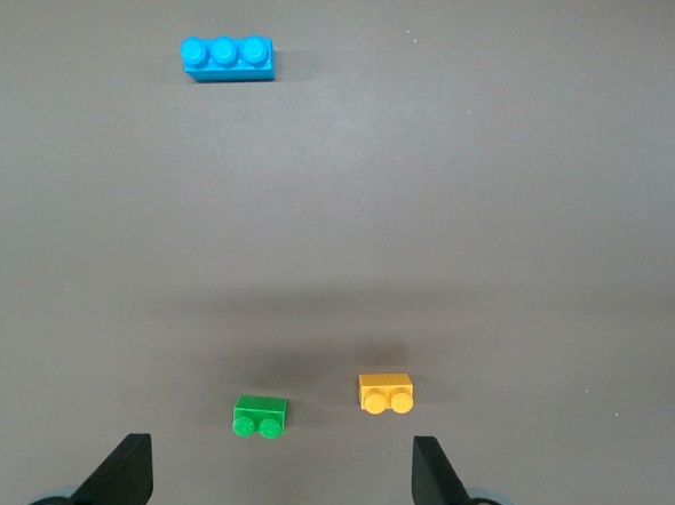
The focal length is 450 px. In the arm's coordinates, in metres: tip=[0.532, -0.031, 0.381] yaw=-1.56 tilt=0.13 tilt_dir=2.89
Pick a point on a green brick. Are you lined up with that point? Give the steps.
Green brick: at (256, 414)
Going straight down, the gripper lands at: (314, 264)
Gap right in the image ≈ -0.071 m
Gap up in the image ≈ -0.175 m
Image right, in the arm's axes = (cos(yaw), sin(yaw)) = (cos(-1.56), sin(-1.56)) = (0.011, -1.000)
Image up, in the arm's axes = (-sin(yaw), cos(yaw)) = (1.000, 0.011)
Move = gap right × image right + gap up × image up = -0.071 × (0.011, -1.000) + (-0.175) × (1.000, 0.011) = (-0.176, 0.069) m
Target = tip + move = (0.532, -0.031) + (-0.176, 0.069) = (0.356, 0.038) m
Length of the move = √((-0.176)² + 0.069²) = 0.189 m
Lined up (within 0.02 m)? 0.189 ≥ 0.02, so no
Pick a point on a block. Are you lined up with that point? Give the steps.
Block: at (221, 59)
Going straight down, the gripper lands at: (314, 264)
Gap right in the image ≈ -0.091 m
Gap up in the image ≈ 0.225 m
Image right, in the arm's axes = (cos(yaw), sin(yaw)) = (cos(-1.56), sin(-1.56)) = (0.011, -1.000)
Image up, in the arm's axes = (-sin(yaw), cos(yaw)) = (1.000, 0.011)
Move = gap right × image right + gap up × image up = -0.091 × (0.011, -1.000) + 0.225 × (1.000, 0.011) = (0.224, 0.093) m
Target = tip + move = (0.532, -0.031) + (0.224, 0.093) = (0.756, 0.062) m
Length of the move = √(0.224² + 0.093²) = 0.243 m
Lined up (within 0.02 m)? 0.243 ≥ 0.02, so no
